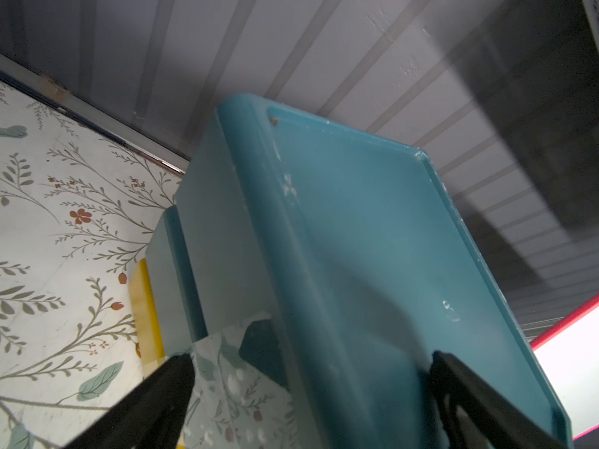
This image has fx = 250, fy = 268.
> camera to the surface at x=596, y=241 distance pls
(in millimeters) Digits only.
390
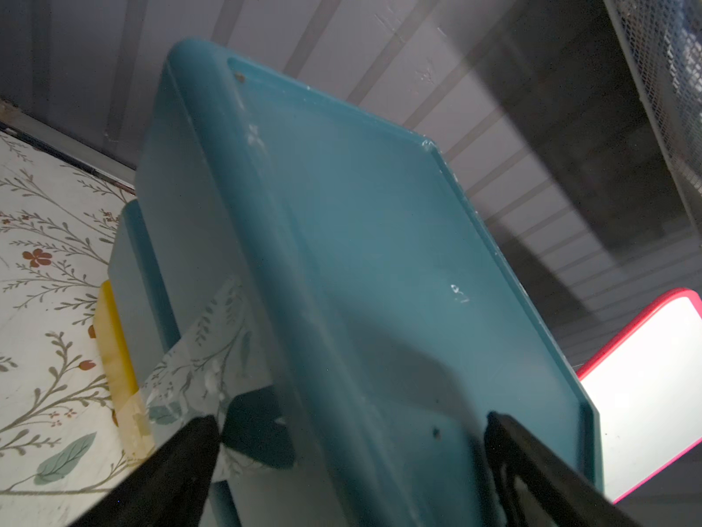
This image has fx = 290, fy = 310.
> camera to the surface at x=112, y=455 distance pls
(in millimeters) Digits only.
197
